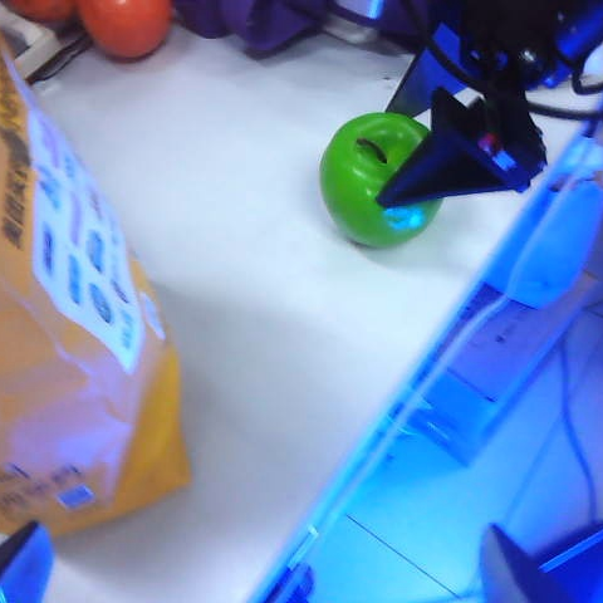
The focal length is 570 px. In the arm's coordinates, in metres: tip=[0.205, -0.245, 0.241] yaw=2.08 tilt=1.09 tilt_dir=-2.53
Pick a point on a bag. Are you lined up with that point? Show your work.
Bag: at (19, 289)
Where the gripper would land if lowered vertically: below the picture
Error right in the picture ~ -0.080 m
Error up in the picture ~ 0.069 m
Picture right, in the arm's axes = (cos(yaw), sin(yaw)) = (cos(2.08), sin(2.08)) = (-0.487, 0.873)
Picture up, in the arm's axes = (-sin(yaw), cos(yaw)) = (-0.873, -0.487)
Move = error right * picture right + error up * picture up = -0.080 * (-0.487, 0.873) + 0.069 * (-0.873, -0.487) = (-0.021, -0.103) m
Goal = tip + move = (0.205, -0.245) + (-0.021, -0.103) = (0.184, -0.348) m
Distance to move = sqrt((-0.021)**2 + (-0.103)**2) = 0.105 m
Lined up (within 0.02 m)? 0.105 >= 0.02, so no
